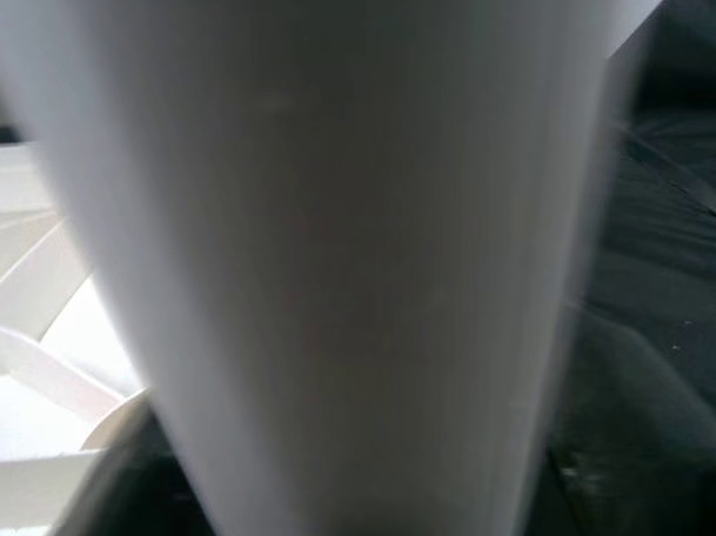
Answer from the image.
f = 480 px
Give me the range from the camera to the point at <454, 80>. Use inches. 4.0 inches.
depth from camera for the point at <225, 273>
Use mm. 97 millimeters.
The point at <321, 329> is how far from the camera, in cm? 9.3 centimeters.
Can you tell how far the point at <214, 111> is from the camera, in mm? 92 millimeters.
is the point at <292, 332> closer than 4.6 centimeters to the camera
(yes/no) No.
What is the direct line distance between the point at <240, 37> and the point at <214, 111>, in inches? 0.6 inches.
